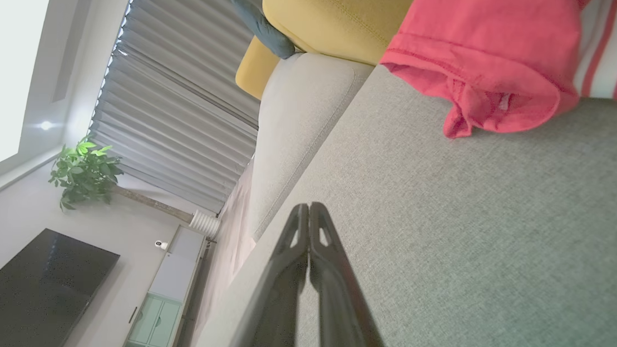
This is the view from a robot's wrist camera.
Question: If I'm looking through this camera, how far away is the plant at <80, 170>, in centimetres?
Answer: About 293 centimetres

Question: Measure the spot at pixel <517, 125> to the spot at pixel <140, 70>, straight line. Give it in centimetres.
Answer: About 416 centimetres

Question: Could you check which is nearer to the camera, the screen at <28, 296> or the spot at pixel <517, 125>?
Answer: The spot at pixel <517, 125>

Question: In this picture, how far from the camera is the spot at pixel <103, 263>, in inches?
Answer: About 101 inches

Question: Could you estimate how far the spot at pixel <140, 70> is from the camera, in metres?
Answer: About 3.44 metres

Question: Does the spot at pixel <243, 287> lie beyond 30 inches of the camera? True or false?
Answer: False

